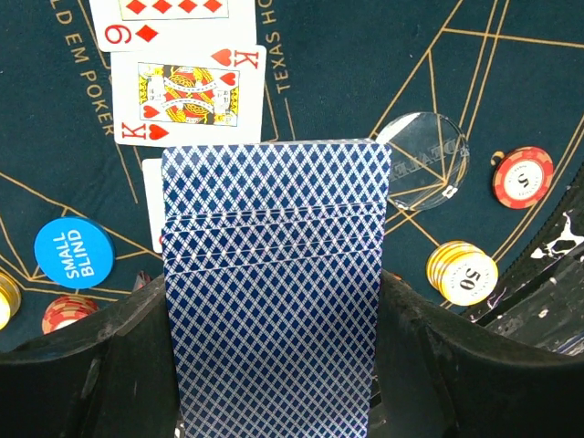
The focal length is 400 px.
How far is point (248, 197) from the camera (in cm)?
10.6
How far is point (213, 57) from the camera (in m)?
0.228
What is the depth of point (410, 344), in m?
0.094
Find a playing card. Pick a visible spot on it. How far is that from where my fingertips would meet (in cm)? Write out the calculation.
Where the fingertips would meet: at (280, 269), depth ≈ 14.9 cm
Playing card: at (187, 91), depth ≈ 23.3 cm
Forward = object depth - fingertip depth = 23.3 - 14.9 = 8.4 cm
Right of the fingertips ≈ -5.6 cm
Down from the fingertips ≈ -9.5 cm
Distance = √(forward² + right² + down²) = √(8.4² + (-5.6)² + (-9.5)²) = 13.9 cm
